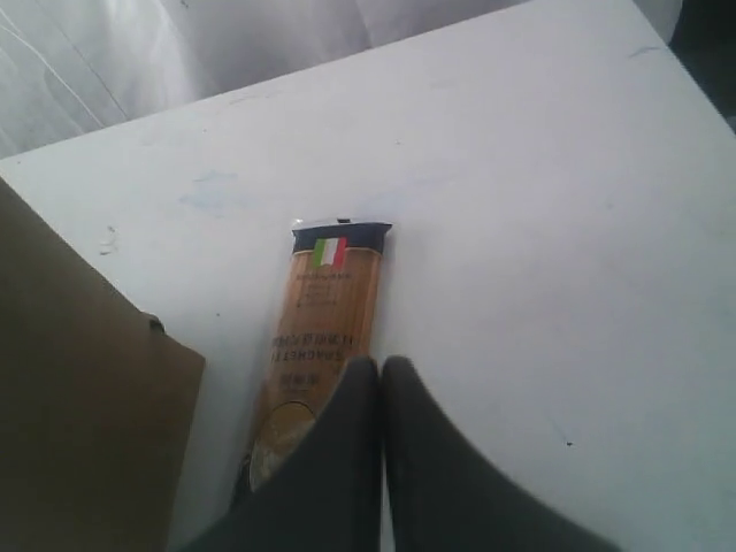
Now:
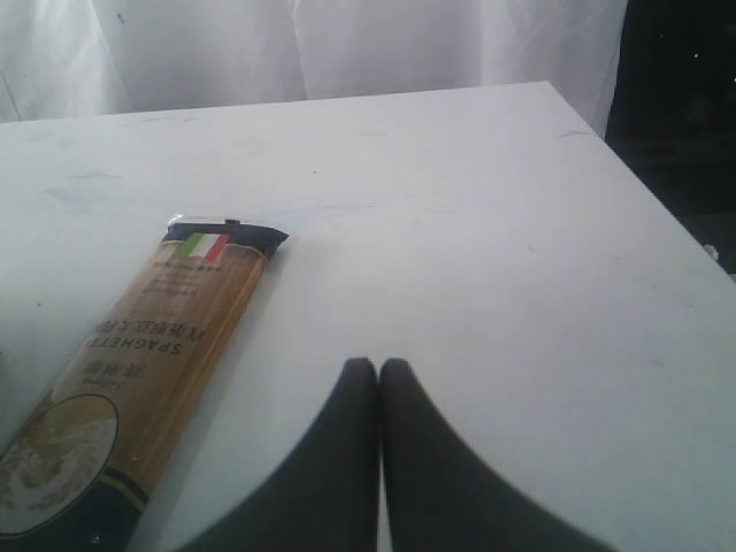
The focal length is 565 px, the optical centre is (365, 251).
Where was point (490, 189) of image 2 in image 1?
[566, 139]
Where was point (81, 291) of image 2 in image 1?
[243, 298]
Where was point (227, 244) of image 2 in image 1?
[346, 248]
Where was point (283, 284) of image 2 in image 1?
[398, 273]
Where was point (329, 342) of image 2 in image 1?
[447, 325]
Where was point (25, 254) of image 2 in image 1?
[189, 268]
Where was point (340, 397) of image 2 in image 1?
on the gripper
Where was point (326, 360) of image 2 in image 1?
[448, 343]
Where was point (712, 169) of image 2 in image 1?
out of view
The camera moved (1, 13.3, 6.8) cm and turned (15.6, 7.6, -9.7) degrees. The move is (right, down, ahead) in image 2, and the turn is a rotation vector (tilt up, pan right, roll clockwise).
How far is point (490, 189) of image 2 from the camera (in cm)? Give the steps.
Same point in image 1: (566, 139)
Lens distortion: small
Without the rotation = (566, 139) rotated by (-15.6, -7.6, 9.7) degrees = (486, 323)
Parallax in y = 323 - 189 = 134 px
Pixels from centre = 323 - 251 = 72 px
Depth = (focal length * move down - pixels from centre * move ahead) / parallax = (565 * 13.3 - 72 * 6.8) / 134 = (7514.5 - 489.6) / 134 = 7024.9 / 134 = 52.4 cm
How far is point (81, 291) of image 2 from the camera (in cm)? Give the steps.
Same point in image 1: (243, 298)
Lens distortion: small
Without the rotation = (243, 298) rotated by (-15.6, -7.6, 9.7) degrees = (131, 434)
Parallax in y = 434 - 291 = 143 px
Pixels from centre = 434 - 251 = 183 px
Depth = (focal length * move down - pixels from centre * move ahead) / parallax = (565 * 13.3 - 183 * 6.8) / 143 = (7514.5 - 1244.4) / 143 = 6270.1 / 143 = 43.8 cm
